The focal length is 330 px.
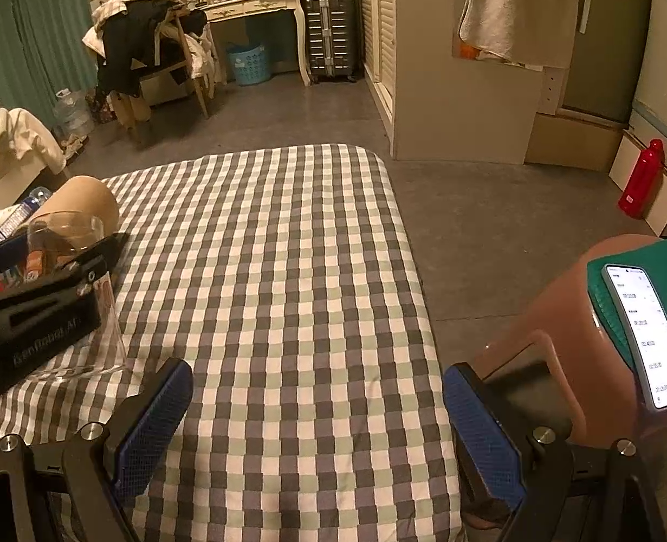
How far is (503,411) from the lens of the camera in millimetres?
76

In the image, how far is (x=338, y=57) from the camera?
191.0 cm

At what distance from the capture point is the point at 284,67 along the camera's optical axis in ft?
7.34

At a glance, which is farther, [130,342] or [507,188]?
[507,188]

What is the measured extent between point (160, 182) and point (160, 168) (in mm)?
32

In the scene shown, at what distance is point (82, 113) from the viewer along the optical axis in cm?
190.4

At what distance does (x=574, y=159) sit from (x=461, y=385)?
5.589 feet

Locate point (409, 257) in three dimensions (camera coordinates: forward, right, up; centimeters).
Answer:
(24.5, 5.7, 1.0)

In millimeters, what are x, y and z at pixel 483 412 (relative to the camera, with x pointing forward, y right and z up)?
(79, 41, -39)

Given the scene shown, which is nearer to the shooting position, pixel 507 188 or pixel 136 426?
pixel 136 426

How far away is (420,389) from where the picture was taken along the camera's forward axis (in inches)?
6.89

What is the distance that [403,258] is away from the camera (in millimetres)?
242

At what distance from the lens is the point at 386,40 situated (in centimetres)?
131.9

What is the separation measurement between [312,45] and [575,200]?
1809mm

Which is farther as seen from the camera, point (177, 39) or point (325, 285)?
point (177, 39)

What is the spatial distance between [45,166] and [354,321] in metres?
1.78

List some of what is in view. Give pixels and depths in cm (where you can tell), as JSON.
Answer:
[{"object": "glass cup", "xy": [69, 253]}, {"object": "table", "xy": [292, 285], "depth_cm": 23.1}, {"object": "phone", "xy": [645, 329]}]

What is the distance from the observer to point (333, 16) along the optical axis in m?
1.68
